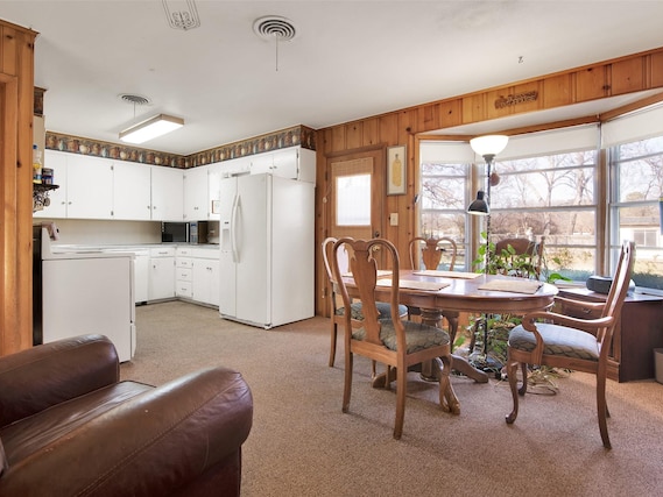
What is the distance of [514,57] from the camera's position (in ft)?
8.96

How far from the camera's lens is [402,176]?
3.93 metres

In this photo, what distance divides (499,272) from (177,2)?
3091 mm

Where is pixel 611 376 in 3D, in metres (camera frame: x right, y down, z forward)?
(2.06, 0.94, 2.63)

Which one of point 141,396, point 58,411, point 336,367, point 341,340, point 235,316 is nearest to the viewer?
point 141,396

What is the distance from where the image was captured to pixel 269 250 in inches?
159

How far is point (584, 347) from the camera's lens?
1844mm

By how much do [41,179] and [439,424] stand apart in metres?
3.27

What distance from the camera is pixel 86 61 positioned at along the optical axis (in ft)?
9.49

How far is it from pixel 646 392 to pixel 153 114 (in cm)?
503

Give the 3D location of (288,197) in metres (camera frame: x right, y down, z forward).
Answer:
(-0.50, -0.60, 4.25)

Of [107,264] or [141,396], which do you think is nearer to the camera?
[141,396]

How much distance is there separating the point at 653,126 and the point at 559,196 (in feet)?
2.95

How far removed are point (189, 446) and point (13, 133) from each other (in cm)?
252

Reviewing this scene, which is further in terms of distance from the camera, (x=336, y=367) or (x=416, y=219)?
(x=416, y=219)

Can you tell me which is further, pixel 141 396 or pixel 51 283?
pixel 51 283

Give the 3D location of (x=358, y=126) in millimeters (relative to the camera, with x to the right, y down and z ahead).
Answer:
(319, -1445, 4294)

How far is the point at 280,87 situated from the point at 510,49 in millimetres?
1922

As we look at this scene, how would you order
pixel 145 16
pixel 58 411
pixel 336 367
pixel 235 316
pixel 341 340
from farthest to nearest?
pixel 235 316
pixel 341 340
pixel 336 367
pixel 145 16
pixel 58 411

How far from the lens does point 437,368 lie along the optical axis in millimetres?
2597

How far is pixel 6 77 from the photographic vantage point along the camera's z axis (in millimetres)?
2338

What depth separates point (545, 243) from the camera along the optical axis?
3604 mm

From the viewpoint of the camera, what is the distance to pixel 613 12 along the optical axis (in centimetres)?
216
